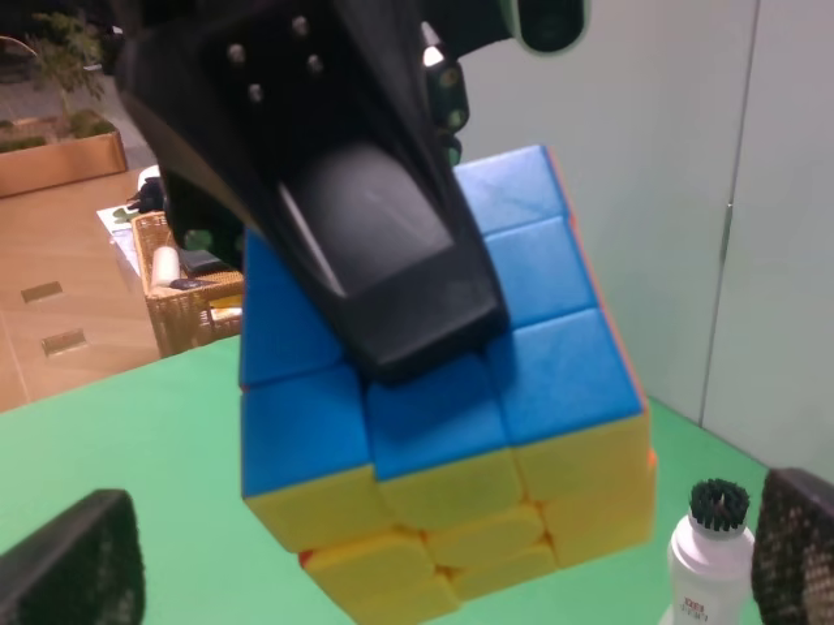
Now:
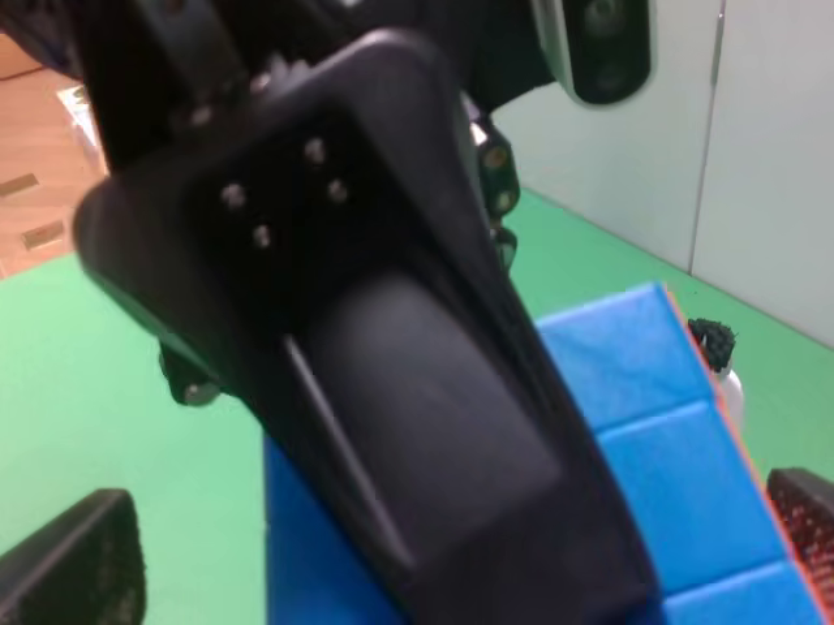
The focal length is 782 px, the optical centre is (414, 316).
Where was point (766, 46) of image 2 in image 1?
[770, 236]
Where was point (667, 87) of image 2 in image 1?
[681, 262]
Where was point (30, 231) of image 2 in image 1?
[50, 337]
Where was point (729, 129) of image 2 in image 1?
[737, 302]
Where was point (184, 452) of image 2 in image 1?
[228, 572]
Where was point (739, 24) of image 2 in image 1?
[746, 215]
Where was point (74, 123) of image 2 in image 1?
[112, 240]
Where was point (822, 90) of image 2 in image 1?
[821, 277]
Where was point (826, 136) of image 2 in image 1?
[825, 316]
